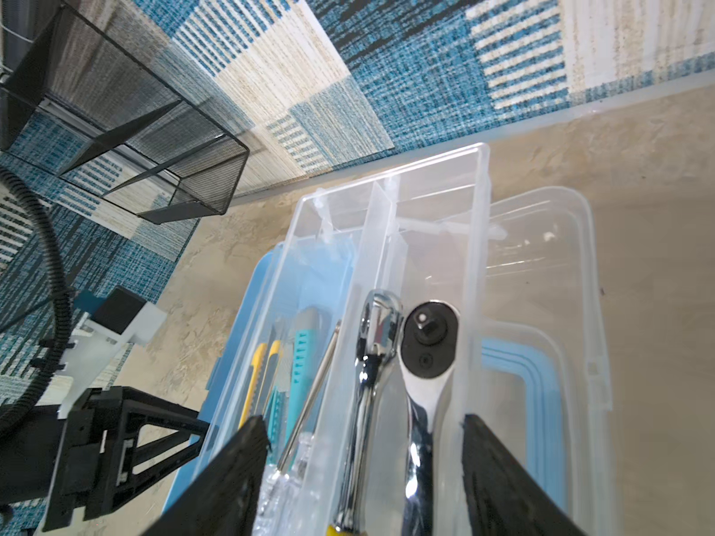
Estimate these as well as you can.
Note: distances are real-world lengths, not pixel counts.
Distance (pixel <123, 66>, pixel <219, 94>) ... 6.4 inches
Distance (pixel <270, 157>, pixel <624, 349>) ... 22.0 inches
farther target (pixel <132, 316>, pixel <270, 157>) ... pixel <270, 157>
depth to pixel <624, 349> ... 7.3 inches
